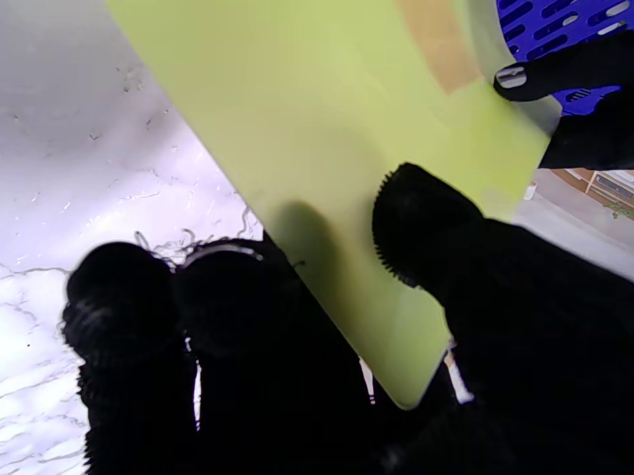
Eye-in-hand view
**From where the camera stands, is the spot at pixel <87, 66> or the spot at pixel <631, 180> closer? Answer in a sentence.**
It's the spot at pixel <87, 66>.

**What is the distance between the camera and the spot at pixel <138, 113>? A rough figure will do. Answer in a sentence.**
It's 17 centimeters away.

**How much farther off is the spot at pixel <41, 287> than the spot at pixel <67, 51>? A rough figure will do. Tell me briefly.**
Estimated 4 centimeters.

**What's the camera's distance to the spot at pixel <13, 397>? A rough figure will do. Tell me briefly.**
19 centimeters.

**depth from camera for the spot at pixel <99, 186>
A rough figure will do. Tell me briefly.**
About 17 centimeters.

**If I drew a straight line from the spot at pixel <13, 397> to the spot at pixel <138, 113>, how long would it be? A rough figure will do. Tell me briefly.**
Looks like 16 centimeters.

